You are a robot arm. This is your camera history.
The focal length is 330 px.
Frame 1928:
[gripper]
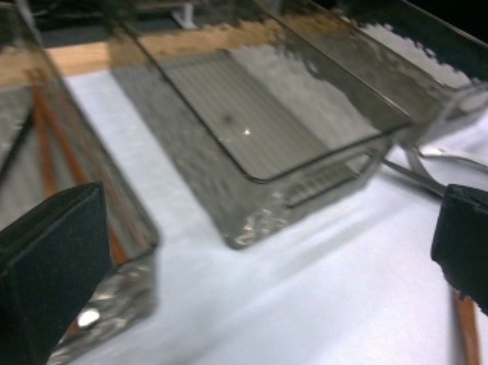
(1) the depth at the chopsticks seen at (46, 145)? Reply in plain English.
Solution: From the viewpoint of this photo, the chopsticks seen at (46, 145) are 0.259 meters away.
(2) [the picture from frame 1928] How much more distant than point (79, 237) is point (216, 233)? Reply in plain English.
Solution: Along the optical axis, point (216, 233) lies beyond point (79, 237) by 0.169 meters.
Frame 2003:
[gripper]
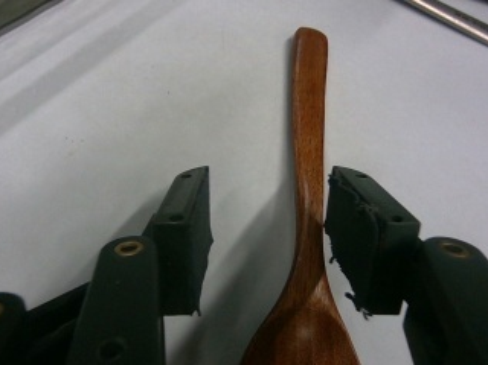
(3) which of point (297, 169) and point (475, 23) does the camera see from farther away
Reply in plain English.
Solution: Given point (297, 169) and point (475, 23), the farther one from the lens is point (475, 23).
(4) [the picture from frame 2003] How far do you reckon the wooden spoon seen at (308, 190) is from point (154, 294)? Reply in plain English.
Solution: The segment joining the wooden spoon seen at (308, 190) and point (154, 294) has a length of 0.078 meters.
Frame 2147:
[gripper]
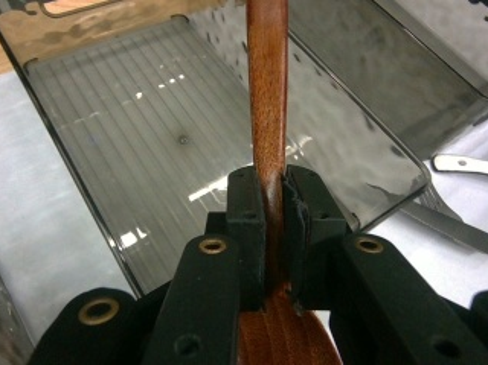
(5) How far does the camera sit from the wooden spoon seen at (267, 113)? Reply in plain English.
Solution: The range from the camera to the wooden spoon seen at (267, 113) is 0.097 meters.
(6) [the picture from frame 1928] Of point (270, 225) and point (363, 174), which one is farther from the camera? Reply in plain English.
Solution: In terms of distance to the camera, between point (363, 174) and point (270, 225) the larger belongs to point (363, 174).
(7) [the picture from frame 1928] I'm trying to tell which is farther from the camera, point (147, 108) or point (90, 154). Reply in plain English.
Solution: Ranking point (147, 108) and point (90, 154) by depth, the farther comes out as point (147, 108).
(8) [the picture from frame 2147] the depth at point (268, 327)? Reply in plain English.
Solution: Point (268, 327) has a depth from the camera of 0.079 meters.
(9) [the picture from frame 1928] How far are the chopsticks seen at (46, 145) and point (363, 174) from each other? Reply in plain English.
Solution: The straight-line distance between the chopsticks seen at (46, 145) and point (363, 174) is 0.255 meters.
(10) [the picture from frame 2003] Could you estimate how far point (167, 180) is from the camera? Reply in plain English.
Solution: Point (167, 180) lies at roughly 0.119 meters from the camera.
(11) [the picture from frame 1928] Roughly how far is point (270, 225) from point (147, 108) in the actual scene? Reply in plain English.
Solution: The Euclidean distance from point (270, 225) to point (147, 108) measures 0.150 meters.
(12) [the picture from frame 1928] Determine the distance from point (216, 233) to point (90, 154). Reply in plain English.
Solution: A string stretched from point (216, 233) to point (90, 154) would measure 0.101 meters.
